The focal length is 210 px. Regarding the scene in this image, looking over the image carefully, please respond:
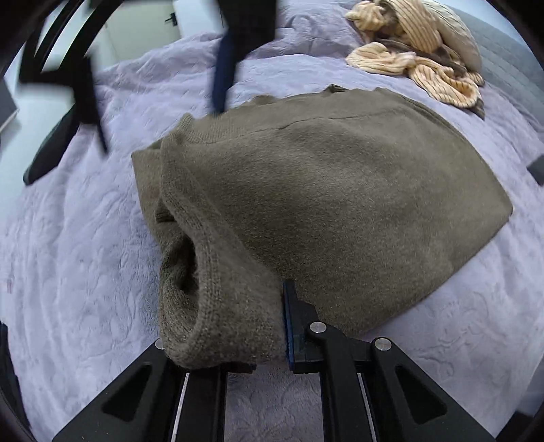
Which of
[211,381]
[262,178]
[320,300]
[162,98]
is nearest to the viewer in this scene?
[211,381]

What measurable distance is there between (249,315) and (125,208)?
0.757 feet

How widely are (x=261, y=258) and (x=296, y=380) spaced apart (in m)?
0.09

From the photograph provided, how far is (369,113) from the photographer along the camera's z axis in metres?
0.24

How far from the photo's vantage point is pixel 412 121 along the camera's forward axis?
0.24m

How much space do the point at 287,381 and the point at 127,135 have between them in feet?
1.47

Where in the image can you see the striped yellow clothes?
(408,58)

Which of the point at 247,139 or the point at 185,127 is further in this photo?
the point at 185,127

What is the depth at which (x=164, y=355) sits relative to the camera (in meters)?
0.06

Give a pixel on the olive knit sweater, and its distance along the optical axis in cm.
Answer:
(323, 204), 16.0 cm

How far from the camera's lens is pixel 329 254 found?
14.5 centimetres

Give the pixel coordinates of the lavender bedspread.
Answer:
(68,255)

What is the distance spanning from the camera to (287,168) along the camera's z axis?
17.7cm

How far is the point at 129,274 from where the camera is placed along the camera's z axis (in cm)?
17.2

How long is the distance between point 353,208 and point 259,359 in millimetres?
131

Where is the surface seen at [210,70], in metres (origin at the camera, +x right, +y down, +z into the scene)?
(-0.180, -0.470, 0.450)

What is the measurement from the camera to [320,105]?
248 millimetres

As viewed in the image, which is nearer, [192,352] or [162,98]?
[192,352]

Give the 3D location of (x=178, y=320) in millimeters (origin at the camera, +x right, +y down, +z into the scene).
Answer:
(-39, 36, 75)

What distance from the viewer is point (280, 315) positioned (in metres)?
0.09
